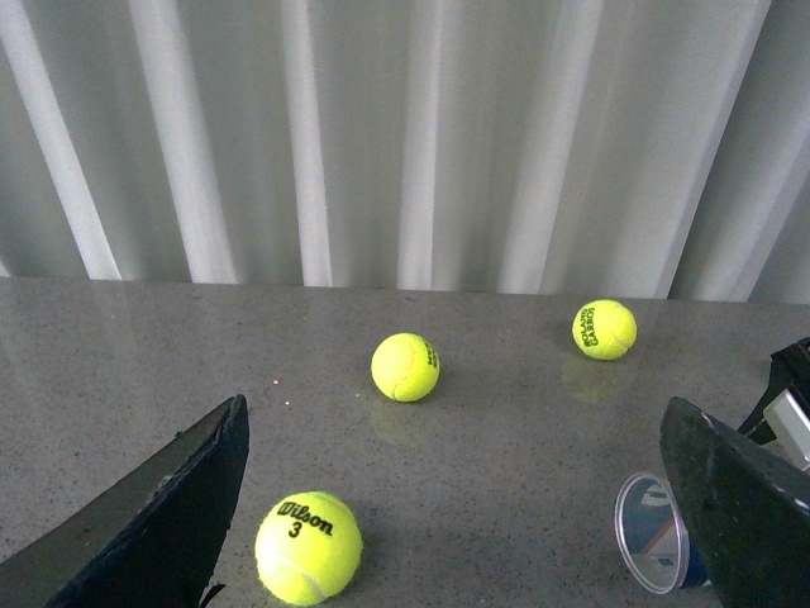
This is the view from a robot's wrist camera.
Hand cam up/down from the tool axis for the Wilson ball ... Down.
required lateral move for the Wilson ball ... Left.
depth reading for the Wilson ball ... 31.0 cm.
